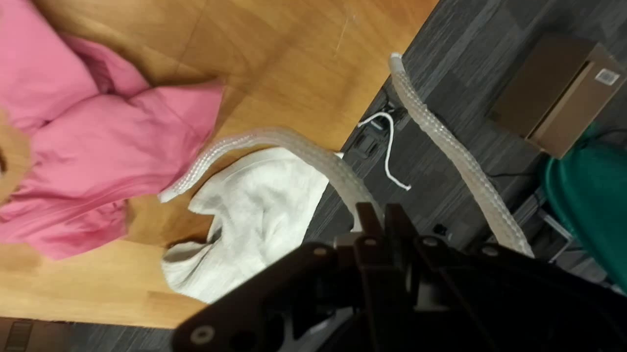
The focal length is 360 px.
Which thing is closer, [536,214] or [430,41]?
[430,41]

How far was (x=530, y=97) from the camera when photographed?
5.536ft

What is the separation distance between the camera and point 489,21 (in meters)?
1.54

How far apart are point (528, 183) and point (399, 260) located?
2.53 m

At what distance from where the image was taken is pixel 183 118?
364 millimetres

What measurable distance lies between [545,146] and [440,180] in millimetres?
547

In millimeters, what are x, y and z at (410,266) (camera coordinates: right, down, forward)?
(35, 32, 131)

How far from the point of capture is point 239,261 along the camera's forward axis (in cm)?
44.8

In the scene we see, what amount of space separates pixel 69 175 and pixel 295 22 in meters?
0.27

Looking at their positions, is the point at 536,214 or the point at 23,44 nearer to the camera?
the point at 23,44

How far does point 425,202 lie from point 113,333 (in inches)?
70.83

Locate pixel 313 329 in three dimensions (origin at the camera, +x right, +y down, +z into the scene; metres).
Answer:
(0.000, 0.050, 0.118)

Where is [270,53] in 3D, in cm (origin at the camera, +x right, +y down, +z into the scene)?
(-4.8, -13.7, 39.2)

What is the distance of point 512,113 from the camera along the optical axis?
1.75 metres

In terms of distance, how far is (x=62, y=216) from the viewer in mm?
362

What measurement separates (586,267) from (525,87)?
1.88 metres

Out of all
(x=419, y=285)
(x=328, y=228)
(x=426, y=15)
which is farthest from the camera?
(x=328, y=228)

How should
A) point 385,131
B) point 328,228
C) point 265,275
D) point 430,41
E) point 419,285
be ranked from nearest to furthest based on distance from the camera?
point 265,275, point 419,285, point 430,41, point 385,131, point 328,228

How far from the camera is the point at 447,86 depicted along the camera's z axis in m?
1.67

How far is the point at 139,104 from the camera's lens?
1.110 ft

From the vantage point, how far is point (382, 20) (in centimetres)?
42.1

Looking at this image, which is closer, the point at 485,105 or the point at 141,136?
the point at 141,136

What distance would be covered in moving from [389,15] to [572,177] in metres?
2.14
